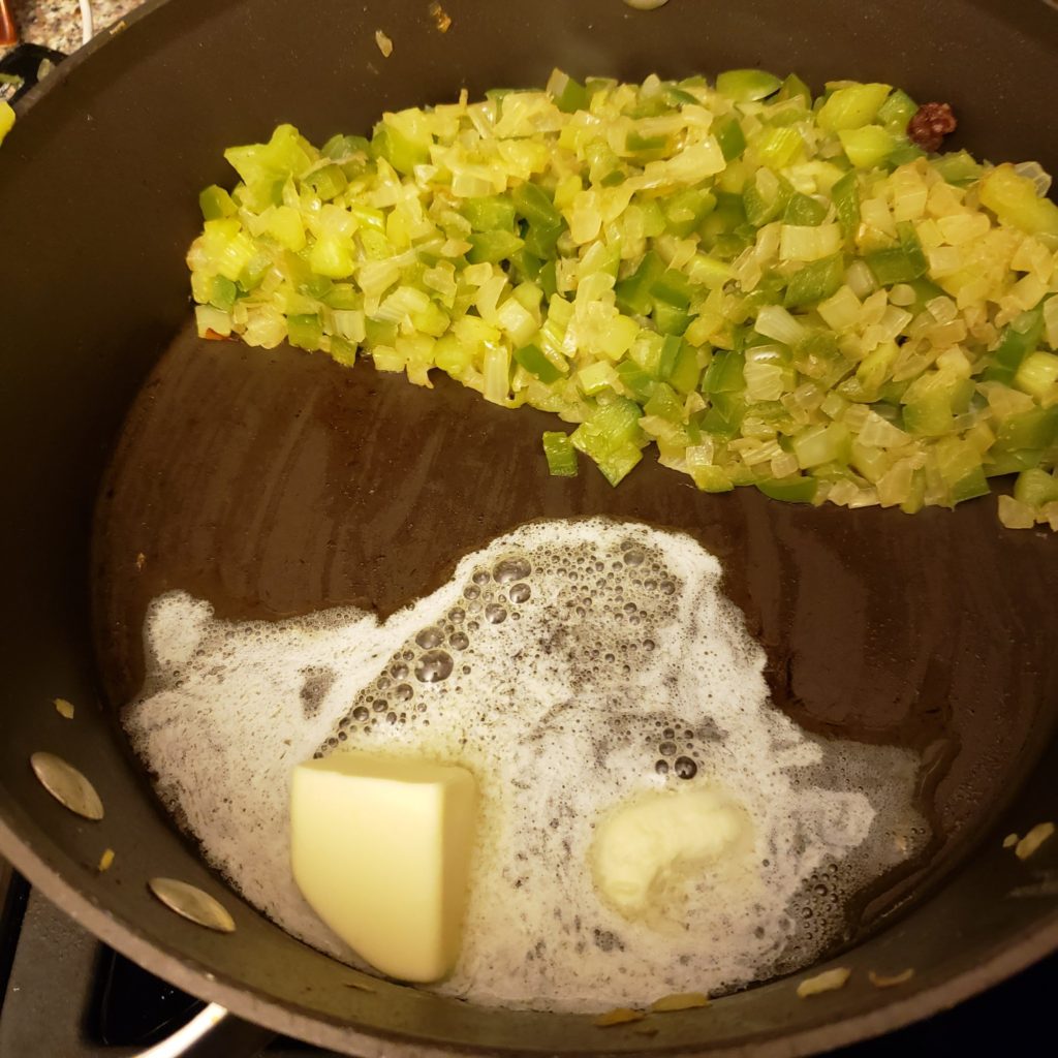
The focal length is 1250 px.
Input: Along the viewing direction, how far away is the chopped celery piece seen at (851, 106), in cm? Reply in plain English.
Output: The distance between the lens and the chopped celery piece seen at (851, 106) is 25.7 cm.
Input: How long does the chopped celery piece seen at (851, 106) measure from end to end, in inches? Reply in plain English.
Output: The overall length of the chopped celery piece seen at (851, 106) works out to 0.6 in.
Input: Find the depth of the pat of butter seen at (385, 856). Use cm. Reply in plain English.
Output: The pat of butter seen at (385, 856) sits 21.3 cm from the camera.
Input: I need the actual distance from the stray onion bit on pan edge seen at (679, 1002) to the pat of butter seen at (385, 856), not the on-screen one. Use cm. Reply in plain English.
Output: From the stray onion bit on pan edge seen at (679, 1002) to the pat of butter seen at (385, 856) it is 5.5 cm.
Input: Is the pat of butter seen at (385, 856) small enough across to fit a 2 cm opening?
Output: no
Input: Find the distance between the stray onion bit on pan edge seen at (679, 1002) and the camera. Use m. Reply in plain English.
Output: From the lens, the stray onion bit on pan edge seen at (679, 1002) is about 0.208 m away.
